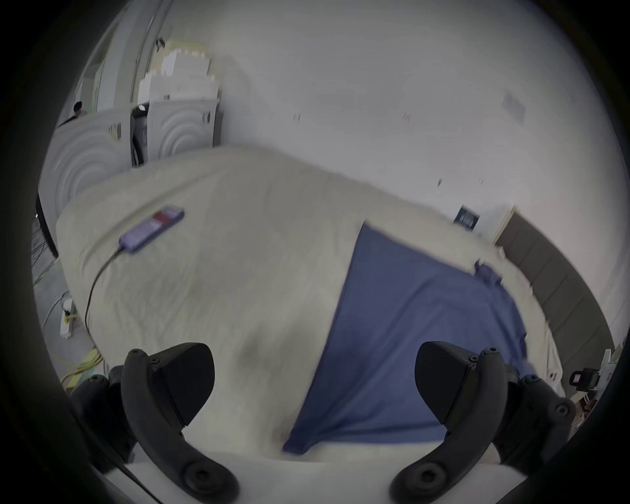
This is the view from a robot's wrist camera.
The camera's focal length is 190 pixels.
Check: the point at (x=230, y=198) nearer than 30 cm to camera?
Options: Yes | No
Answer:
No
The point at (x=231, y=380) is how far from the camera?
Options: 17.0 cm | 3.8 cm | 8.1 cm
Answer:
17.0 cm
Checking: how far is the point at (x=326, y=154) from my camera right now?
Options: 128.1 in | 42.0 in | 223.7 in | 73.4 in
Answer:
42.0 in
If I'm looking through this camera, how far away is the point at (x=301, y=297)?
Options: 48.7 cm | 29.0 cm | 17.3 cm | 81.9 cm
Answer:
29.0 cm
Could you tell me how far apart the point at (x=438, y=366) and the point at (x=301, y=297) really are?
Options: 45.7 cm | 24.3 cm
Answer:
24.3 cm
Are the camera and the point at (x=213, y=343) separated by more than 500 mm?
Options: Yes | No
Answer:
No
